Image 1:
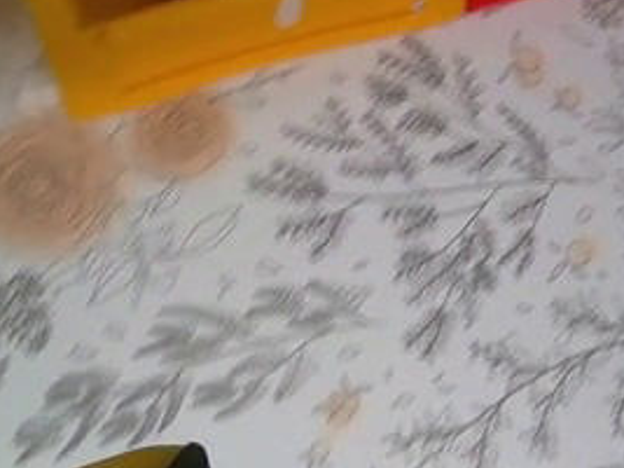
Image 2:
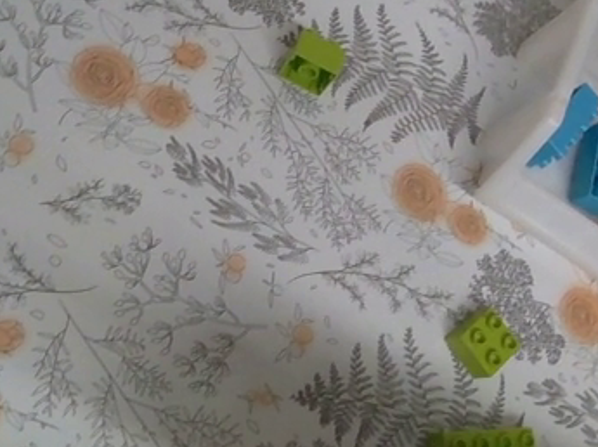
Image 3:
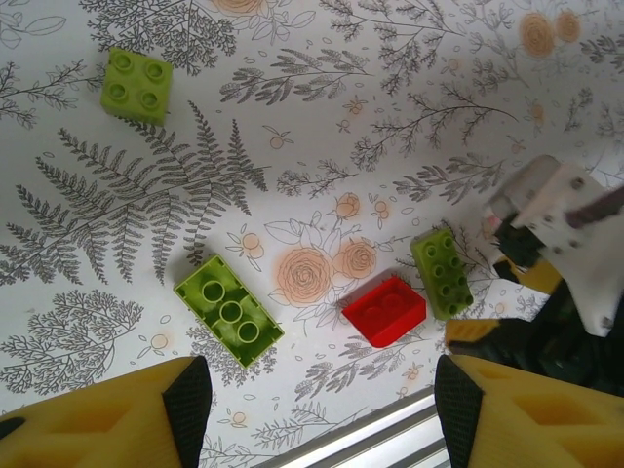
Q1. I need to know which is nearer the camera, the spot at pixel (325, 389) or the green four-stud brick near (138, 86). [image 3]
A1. green four-stud brick near (138, 86)

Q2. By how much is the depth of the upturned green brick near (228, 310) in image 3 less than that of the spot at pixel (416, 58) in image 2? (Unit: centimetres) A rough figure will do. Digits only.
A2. 26

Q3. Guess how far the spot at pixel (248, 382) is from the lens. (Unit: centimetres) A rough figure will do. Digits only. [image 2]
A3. 38

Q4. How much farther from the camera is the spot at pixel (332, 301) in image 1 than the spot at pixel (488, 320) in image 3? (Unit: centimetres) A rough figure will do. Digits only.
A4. 7

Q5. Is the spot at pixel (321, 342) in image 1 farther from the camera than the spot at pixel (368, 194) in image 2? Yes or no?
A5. No

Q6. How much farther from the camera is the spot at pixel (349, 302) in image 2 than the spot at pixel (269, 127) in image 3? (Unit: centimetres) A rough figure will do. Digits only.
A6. 17

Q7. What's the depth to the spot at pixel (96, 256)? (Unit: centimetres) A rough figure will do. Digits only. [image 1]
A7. 28

